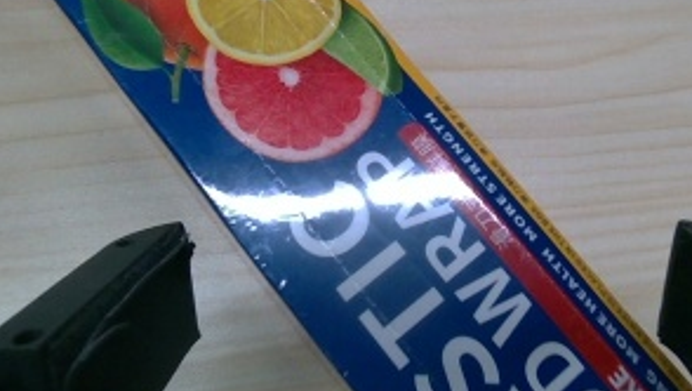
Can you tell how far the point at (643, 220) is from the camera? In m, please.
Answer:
0.157 metres
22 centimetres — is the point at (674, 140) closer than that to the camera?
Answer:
Yep
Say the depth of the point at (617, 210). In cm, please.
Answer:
15.6 centimetres
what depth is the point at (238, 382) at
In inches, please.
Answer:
5.1 inches
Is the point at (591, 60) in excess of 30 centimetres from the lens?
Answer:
Nope
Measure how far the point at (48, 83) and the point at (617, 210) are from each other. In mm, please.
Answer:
173 millimetres
